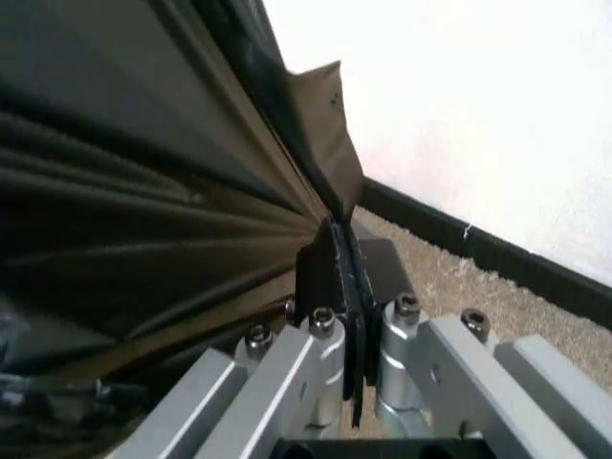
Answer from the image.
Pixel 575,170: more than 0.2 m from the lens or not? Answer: yes
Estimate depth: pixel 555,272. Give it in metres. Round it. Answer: 0.40 m
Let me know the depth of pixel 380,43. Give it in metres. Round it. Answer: 0.38 m
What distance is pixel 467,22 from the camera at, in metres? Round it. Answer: 0.31 m
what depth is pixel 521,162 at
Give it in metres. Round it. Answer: 0.36 m
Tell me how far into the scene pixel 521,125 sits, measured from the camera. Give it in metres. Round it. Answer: 0.34 m
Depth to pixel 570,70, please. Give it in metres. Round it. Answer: 0.29 m
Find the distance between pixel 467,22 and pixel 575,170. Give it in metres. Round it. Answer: 0.17 m
